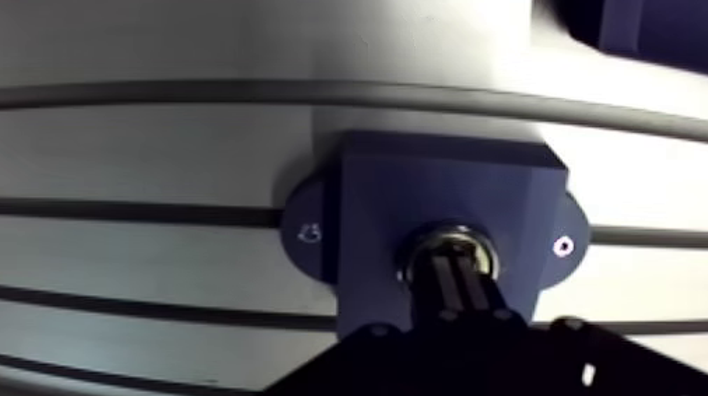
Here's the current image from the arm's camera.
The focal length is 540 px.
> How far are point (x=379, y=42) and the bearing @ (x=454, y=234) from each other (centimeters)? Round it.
7 cm
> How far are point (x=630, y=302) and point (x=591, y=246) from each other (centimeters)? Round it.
4 cm
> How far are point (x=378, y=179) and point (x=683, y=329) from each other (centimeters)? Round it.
18 cm
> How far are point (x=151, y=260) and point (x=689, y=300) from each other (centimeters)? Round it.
25 cm
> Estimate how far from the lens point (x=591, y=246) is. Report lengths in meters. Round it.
0.21 m
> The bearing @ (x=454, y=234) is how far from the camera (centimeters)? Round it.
17 cm
